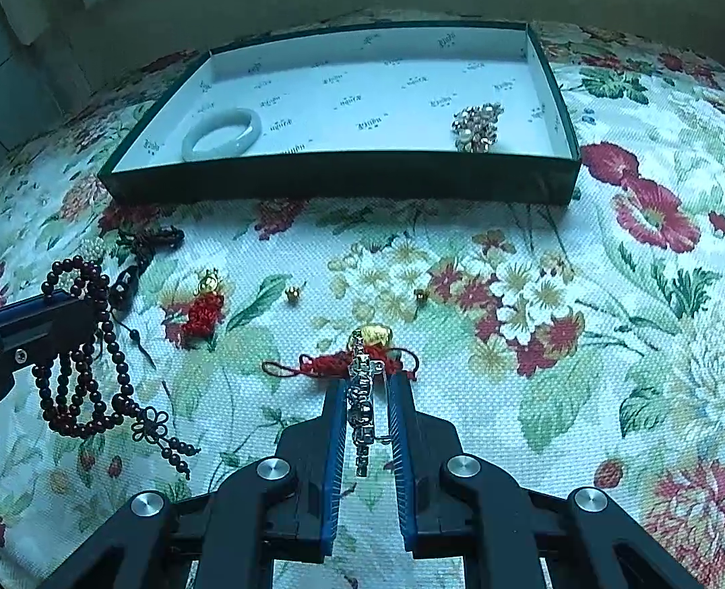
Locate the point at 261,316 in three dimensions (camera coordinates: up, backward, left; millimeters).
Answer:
(-11, -210, 52)

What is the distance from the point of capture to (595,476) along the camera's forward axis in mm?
138

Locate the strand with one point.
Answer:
(81, 374)

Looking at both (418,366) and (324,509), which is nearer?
(324,509)

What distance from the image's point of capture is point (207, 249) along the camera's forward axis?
9.62 inches

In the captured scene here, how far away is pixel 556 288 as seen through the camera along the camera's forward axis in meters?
0.190

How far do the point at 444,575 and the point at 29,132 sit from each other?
962 mm

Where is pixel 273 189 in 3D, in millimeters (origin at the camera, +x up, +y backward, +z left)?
(66, -252, 56)

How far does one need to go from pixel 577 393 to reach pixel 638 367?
0.035m

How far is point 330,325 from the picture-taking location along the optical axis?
0.200m

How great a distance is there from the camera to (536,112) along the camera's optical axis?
26.9cm

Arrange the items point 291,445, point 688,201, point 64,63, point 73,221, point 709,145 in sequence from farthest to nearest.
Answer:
point 64,63, point 73,221, point 709,145, point 688,201, point 291,445

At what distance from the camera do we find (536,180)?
8.12 inches

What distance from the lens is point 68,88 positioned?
0.649 metres

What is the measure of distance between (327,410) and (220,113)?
1.009 feet

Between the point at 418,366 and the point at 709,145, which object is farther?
the point at 709,145

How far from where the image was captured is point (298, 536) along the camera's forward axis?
0.065 m

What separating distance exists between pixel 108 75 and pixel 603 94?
2.849 feet
